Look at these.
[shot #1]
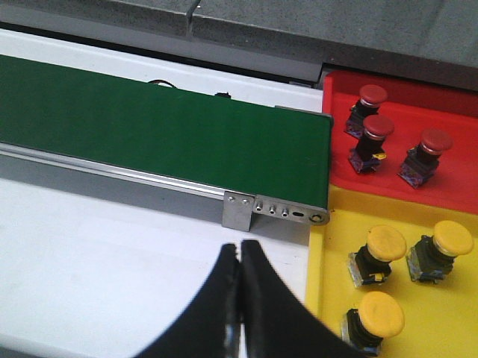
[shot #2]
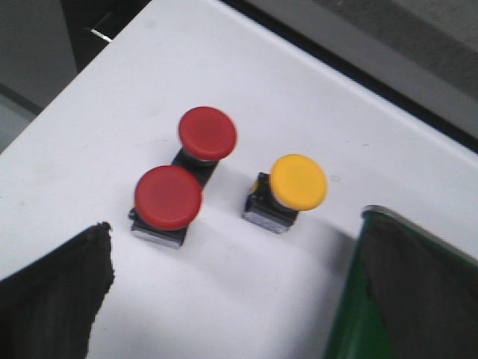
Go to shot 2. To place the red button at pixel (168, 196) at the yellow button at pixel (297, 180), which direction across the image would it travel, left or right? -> right
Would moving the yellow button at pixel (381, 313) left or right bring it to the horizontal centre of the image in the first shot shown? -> left
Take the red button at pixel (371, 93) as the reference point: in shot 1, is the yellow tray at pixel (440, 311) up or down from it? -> down
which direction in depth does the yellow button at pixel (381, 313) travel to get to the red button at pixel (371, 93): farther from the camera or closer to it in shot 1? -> farther
